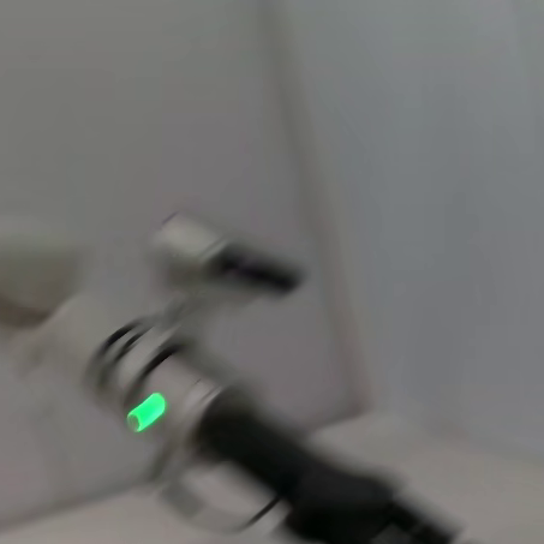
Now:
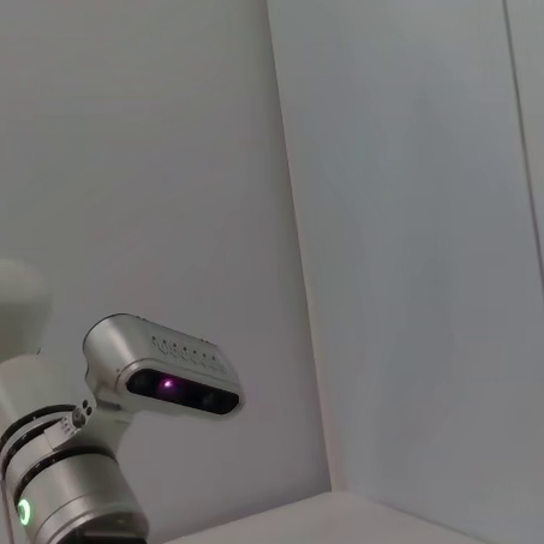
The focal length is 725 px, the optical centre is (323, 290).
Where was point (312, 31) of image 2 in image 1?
out of view
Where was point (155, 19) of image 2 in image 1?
out of view
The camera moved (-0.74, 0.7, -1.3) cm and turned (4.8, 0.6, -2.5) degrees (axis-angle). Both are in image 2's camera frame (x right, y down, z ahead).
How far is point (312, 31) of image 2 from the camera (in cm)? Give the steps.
Same point in image 1: out of view, so can't triangulate
Estimated depth ≈ 76.5 cm
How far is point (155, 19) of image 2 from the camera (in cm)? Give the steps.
Same point in image 1: out of view, so can't triangulate
Estimated depth ≈ 76.3 cm
